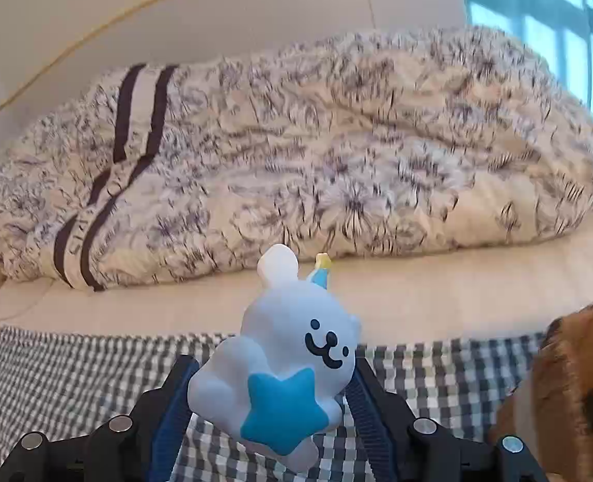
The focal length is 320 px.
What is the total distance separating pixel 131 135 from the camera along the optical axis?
671mm

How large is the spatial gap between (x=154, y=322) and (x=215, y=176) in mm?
262

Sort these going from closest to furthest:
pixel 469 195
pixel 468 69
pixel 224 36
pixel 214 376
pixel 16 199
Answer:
pixel 214 376 → pixel 469 195 → pixel 468 69 → pixel 16 199 → pixel 224 36

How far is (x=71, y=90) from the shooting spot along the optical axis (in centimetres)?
104.0

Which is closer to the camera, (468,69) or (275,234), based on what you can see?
(275,234)

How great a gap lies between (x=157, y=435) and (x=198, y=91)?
33.01 inches

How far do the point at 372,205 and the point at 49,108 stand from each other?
156.9 centimetres

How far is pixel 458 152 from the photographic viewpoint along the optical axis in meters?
0.38

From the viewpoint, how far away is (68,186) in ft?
2.18

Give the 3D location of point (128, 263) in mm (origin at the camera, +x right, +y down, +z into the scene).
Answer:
(-259, 30, 444)

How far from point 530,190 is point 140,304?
0.56 meters

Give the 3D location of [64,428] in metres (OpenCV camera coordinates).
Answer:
(-0.284, 0.221, 0.262)

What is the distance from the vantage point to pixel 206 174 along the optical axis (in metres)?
0.56

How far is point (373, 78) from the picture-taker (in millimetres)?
520

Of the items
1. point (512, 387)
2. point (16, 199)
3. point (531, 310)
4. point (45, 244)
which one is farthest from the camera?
point (16, 199)

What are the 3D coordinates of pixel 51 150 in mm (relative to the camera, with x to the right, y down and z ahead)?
(-665, -280, 668)

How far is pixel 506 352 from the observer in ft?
0.77

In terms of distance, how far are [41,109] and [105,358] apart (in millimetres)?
1478

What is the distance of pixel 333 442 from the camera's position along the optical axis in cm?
22.2

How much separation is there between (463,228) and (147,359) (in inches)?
15.80

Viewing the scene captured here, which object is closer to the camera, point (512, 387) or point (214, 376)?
point (214, 376)

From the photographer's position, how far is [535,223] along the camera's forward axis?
305 mm

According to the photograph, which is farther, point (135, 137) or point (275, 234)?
point (135, 137)
